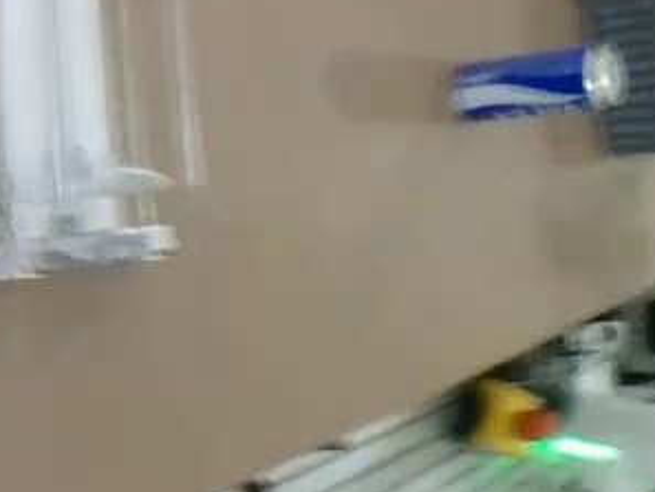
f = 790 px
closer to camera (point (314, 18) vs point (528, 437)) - Point (314, 18)
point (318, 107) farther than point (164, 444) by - 106 mm
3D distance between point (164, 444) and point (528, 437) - 521 mm
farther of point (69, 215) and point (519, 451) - Point (519, 451)
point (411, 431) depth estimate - 830 mm
